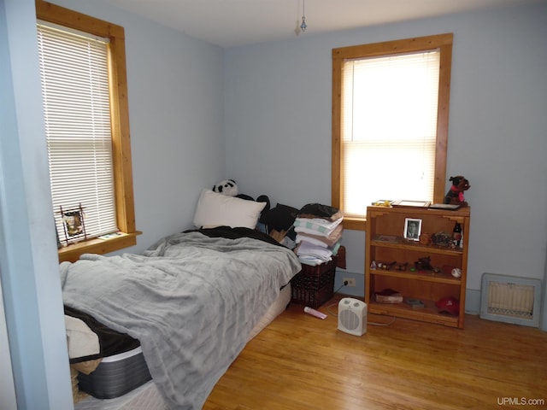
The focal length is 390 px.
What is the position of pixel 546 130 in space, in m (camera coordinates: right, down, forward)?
(2.05, -0.56, 2.91)

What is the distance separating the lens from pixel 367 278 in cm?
323

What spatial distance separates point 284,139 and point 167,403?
2621 millimetres

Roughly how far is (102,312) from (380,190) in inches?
99.5

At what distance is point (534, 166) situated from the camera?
117 inches

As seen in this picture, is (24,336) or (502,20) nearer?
(24,336)

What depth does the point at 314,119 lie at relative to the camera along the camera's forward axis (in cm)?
370

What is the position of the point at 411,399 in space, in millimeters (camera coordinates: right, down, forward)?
(767, 1081, 2156)

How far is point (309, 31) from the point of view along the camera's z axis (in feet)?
11.4

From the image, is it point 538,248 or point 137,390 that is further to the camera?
point 538,248

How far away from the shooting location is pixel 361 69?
347 cm

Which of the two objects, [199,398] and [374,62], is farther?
[374,62]

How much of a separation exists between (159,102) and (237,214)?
1196 millimetres

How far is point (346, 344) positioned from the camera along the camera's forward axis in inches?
109

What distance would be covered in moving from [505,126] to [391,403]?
2243 mm

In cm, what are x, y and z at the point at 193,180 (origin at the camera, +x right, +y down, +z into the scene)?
(-77, -24, 375)

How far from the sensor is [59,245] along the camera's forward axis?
2635 mm

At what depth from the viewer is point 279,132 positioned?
12.7 ft

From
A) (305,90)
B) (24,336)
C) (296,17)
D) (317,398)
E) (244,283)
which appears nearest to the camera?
(24,336)

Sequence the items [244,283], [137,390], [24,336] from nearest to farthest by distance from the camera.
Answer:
[24,336]
[137,390]
[244,283]

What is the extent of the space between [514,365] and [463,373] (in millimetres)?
384

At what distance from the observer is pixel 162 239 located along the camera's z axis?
338 cm

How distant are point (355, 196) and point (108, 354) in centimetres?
258
